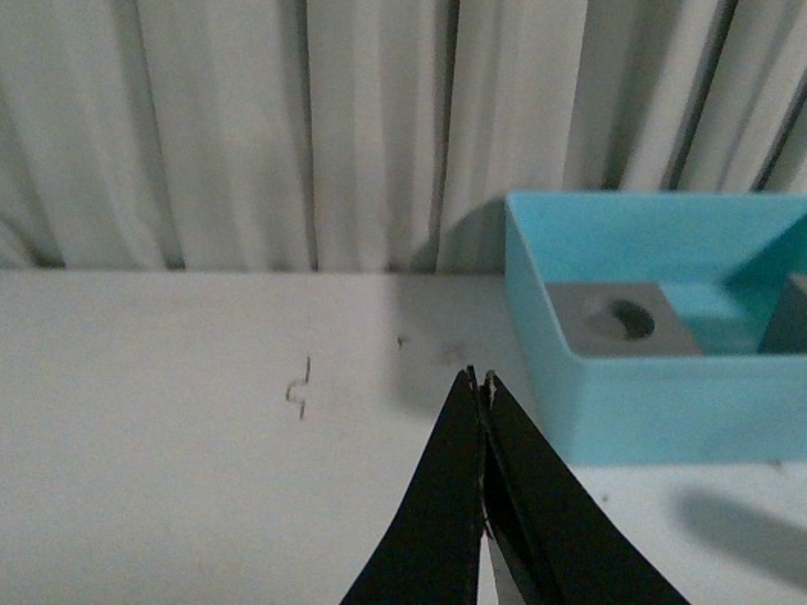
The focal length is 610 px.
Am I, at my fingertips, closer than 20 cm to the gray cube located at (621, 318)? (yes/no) no
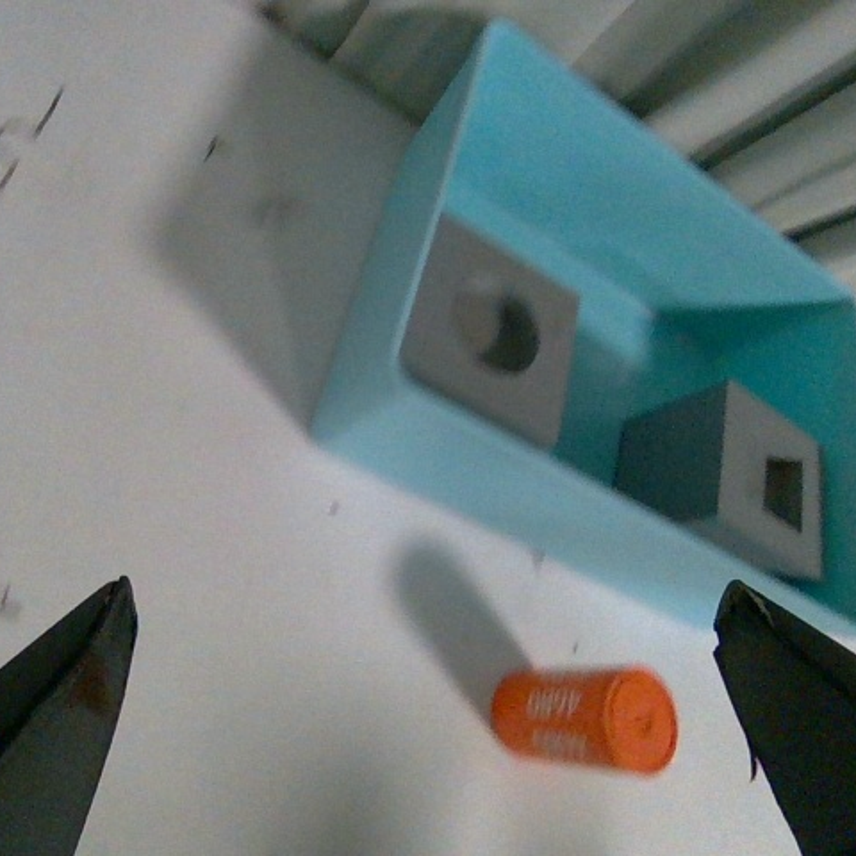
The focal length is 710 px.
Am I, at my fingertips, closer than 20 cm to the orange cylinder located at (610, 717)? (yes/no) no
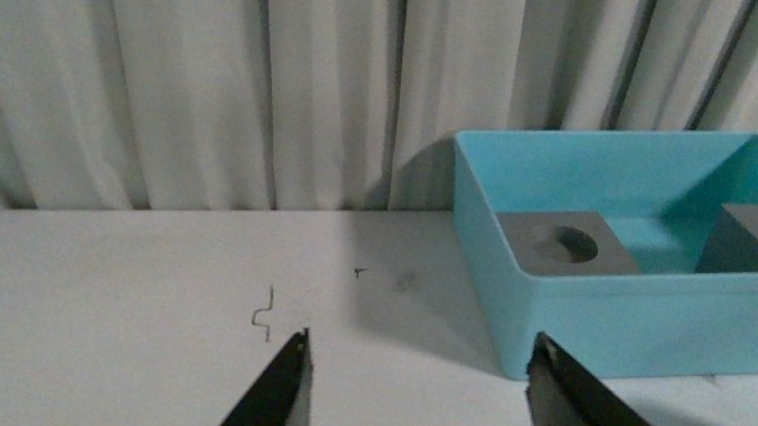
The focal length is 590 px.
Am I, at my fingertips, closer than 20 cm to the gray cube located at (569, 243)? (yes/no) no
